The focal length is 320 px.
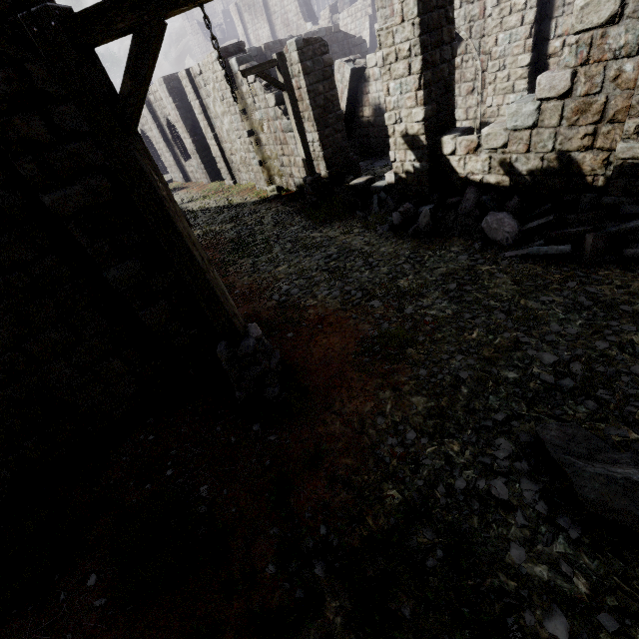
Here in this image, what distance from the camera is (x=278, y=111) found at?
511 inches

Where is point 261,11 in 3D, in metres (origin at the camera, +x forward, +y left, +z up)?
(35.00, 6.40, 33.74)

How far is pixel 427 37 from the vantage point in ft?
23.7

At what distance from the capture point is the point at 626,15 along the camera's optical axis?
4.98 m

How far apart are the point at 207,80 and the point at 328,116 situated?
8.72 m

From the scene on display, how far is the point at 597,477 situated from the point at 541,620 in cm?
126

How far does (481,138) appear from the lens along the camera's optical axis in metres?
7.59

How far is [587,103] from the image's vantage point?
587 centimetres

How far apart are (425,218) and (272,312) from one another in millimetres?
4704

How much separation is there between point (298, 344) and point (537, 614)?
4.60 metres

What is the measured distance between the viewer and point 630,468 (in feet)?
9.42

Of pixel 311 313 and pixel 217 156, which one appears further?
pixel 217 156

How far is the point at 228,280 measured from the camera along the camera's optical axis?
362 inches

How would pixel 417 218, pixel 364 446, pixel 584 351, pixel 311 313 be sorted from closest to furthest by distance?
pixel 364 446, pixel 584 351, pixel 311 313, pixel 417 218

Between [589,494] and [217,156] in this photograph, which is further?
[217,156]

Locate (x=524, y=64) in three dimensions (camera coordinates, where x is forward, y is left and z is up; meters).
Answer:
(9.84, -6.32, 7.85)

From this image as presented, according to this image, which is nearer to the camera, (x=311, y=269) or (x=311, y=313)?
(x=311, y=313)

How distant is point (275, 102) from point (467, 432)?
13.9 metres

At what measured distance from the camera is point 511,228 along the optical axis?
23.2 ft

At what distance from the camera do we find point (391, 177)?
1031cm

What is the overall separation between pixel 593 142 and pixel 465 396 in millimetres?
5777

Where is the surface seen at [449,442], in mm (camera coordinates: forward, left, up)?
(3936, -1605, -1519)

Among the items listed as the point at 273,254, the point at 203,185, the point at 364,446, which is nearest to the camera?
the point at 364,446
